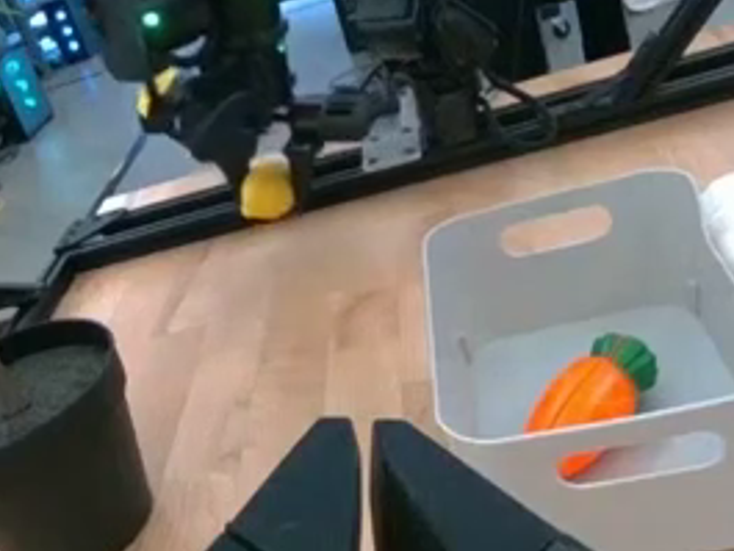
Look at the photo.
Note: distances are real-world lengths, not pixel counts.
Measured point to point, the spot at (242, 42) and the spot at (242, 137) are 64 mm apart.
The distance of the spot at (20, 242) from the spot at (134, 156) is about 659 mm.
The spot at (117, 494) appears at a camera distance of 442 mm.
In camera coordinates, the spot at (242, 137) has a depth of 621 mm.
The camera depth at the spot at (242, 42) is 616 mm.
The estimated distance from the spot at (117, 494) to the spot at (4, 87) is 4655 mm.
The z-distance from the camera to the spot at (20, 242) is 3311 mm.
